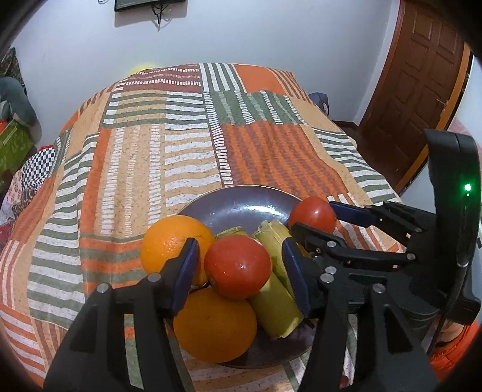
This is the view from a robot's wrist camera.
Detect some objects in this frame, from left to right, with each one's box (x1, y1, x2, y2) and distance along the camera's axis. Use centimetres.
orange fruit: [140, 215, 215, 286]; 12.2 cm
orange fruit: [173, 287, 257, 363]; 10.0 cm
dark round plate: [179, 185, 315, 369]; 20.8 cm

